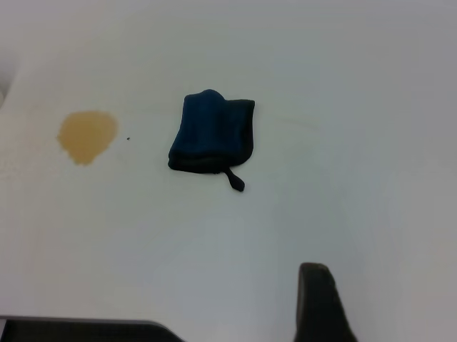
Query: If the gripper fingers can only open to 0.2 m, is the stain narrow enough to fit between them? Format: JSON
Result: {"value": true}
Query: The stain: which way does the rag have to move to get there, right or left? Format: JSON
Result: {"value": "left"}
